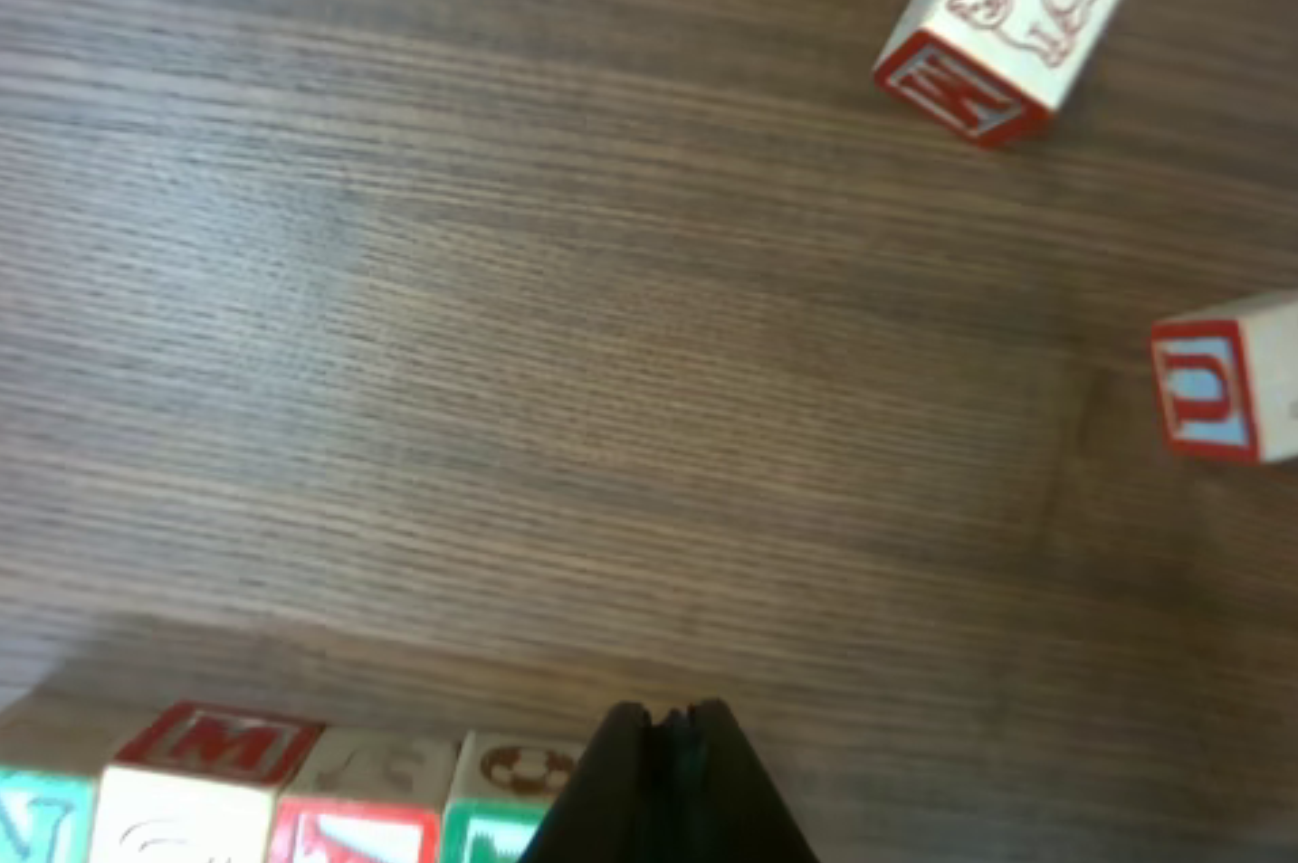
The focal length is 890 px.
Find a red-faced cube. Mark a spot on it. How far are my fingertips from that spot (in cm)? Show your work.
Where the fingertips would meet: pixel (665, 749), depth: about 9.5 cm
Red-faced cube: pixel (1280, 389), depth: about 17.0 cm
Ahead = object depth - fingertip depth = 17.0 - 9.5 = 7.5 cm
Right of the fingertips: about 11.9 cm
Down from the fingertips: about -4.3 cm
Straight-line distance = sqrt(ahead^2 + right^2 + down^2) = sqrt(7.5^2 + 11.9^2 + (-4.3)^2) = 14.7 cm
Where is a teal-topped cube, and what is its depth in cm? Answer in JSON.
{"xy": [1, 826], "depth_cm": 15.3}
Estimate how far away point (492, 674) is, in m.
0.19
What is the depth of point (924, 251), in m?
0.19
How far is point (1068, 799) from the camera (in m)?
0.21
